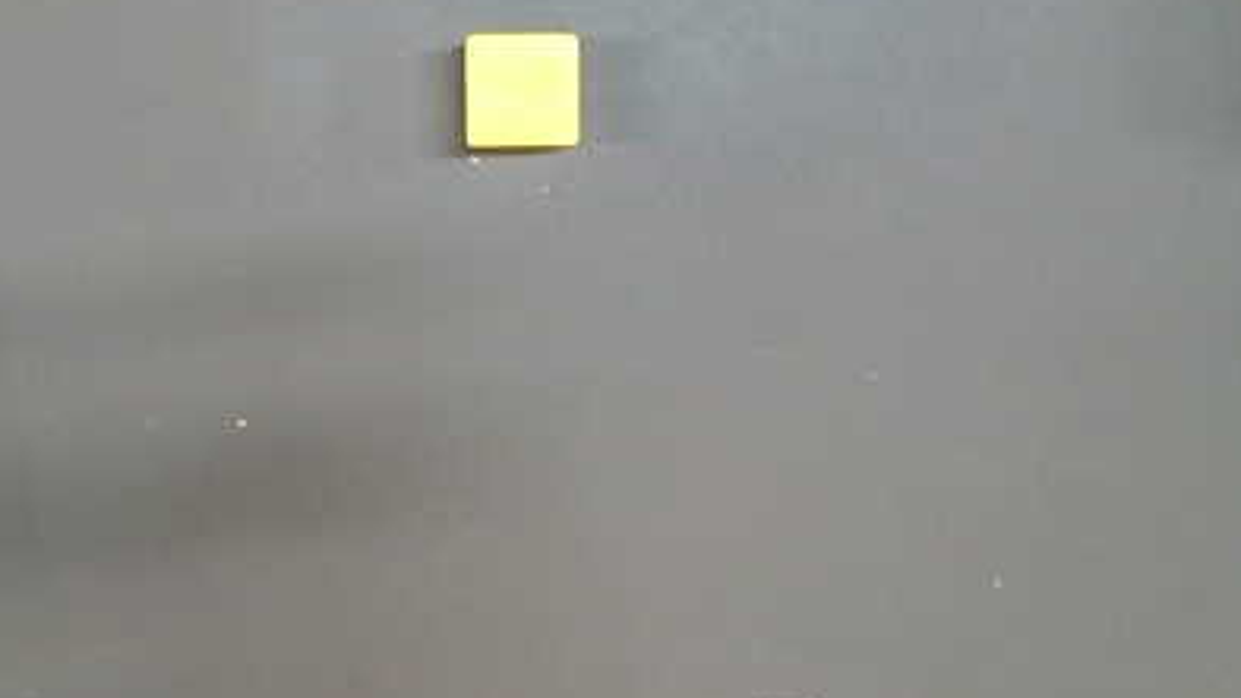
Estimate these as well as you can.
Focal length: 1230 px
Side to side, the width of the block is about 5.4 centimetres.
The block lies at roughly 53.9 centimetres from the camera.
